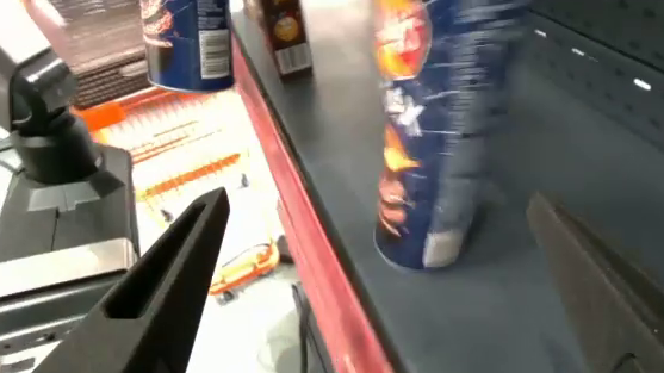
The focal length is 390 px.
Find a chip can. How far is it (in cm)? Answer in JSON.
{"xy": [186, 30], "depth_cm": 28.6}
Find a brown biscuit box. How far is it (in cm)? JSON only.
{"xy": [279, 18], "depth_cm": 41.0}
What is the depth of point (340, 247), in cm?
31.1
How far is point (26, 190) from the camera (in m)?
0.50
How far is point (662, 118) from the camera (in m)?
0.33
